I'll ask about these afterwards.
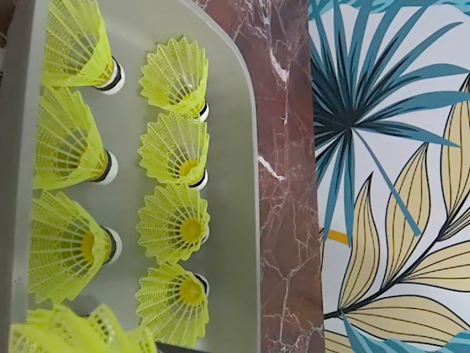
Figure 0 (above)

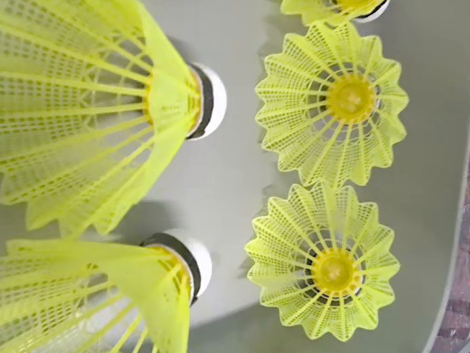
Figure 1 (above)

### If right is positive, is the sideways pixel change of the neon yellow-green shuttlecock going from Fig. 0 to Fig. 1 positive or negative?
positive

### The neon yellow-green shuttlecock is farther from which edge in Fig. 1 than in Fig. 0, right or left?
left

